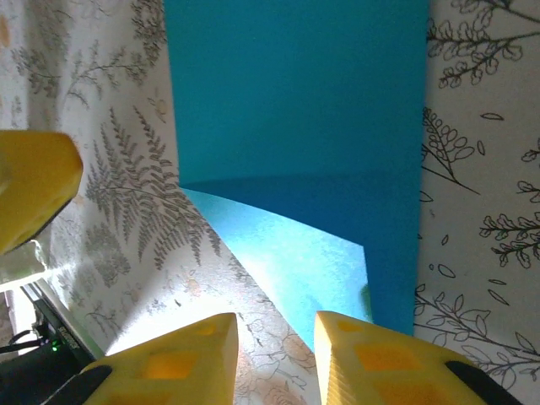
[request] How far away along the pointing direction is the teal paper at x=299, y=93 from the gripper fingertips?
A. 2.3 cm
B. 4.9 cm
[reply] B. 4.9 cm
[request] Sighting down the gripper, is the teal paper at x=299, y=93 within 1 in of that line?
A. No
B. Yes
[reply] A. No
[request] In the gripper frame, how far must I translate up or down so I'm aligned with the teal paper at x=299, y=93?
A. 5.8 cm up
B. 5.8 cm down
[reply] A. 5.8 cm up
